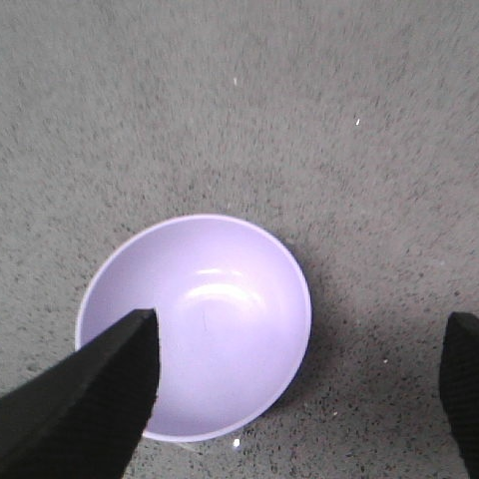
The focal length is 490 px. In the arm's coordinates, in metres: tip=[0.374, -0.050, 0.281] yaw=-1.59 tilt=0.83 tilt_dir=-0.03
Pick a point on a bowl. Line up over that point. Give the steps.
Bowl: at (224, 286)
Going straight down, the gripper lands at: (293, 421)
Offset right in the image ≈ -0.050 m
Offset up in the image ≈ 0.086 m
Image right, in the arm's axes = (cos(yaw), sin(yaw)) = (cos(-1.59), sin(-1.59)) = (-0.019, -1.000)
Image up, in the arm's axes = (-sin(yaw), cos(yaw)) = (1.000, -0.019)
Move = offset right × image right + offset up × image up = -0.050 × (-0.019, -1.000) + 0.086 × (1.000, -0.019) = (0.087, 0.048) m
New position = tip + move = (0.374, -0.050) + (0.087, 0.048) = (0.461, -0.002) m
Length of the move = √(0.087² + 0.048²) = 0.099 m
Lined up already (within 0.02 m)? 0.099 ≥ 0.02, so no
